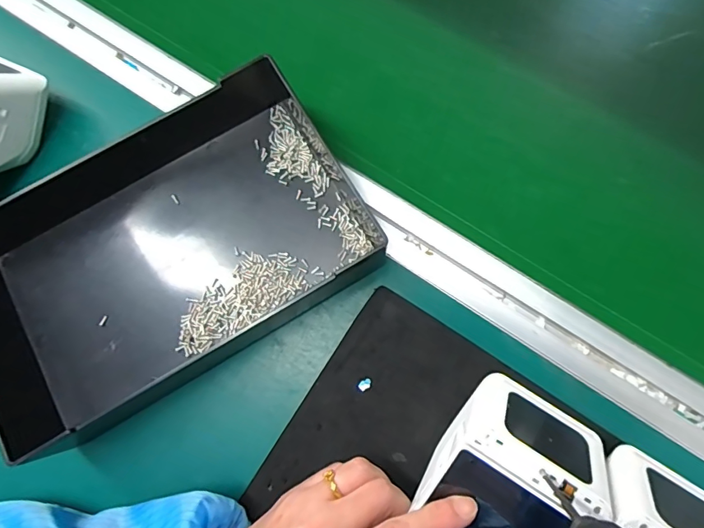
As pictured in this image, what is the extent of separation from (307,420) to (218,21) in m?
0.326

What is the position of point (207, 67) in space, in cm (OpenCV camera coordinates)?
(-11.9, -16.2, 37.3)

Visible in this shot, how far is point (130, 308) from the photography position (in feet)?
1.064

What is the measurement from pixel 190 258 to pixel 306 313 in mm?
94

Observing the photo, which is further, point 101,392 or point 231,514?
point 101,392

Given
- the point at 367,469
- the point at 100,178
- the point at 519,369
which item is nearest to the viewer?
the point at 367,469

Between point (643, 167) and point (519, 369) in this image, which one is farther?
point (643, 167)

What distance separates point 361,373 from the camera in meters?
0.302

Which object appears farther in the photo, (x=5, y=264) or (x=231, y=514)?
(x=5, y=264)

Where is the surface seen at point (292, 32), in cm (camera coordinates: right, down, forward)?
(-5.1, -19.9, 38.6)

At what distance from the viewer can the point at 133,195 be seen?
0.347 metres

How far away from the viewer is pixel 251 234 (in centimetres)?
33.2

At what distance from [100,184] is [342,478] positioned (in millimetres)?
264

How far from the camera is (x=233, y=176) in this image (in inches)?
13.34

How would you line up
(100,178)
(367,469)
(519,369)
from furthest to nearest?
1. (100,178)
2. (519,369)
3. (367,469)

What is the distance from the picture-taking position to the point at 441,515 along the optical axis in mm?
222

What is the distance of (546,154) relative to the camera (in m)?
0.349

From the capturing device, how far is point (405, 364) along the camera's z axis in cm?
30.1

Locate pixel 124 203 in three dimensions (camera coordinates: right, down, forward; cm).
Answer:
(-17.4, -4.6, 34.7)

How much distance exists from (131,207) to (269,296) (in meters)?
0.132

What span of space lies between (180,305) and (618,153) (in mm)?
347

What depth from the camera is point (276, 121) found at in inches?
13.77

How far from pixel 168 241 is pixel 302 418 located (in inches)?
6.31
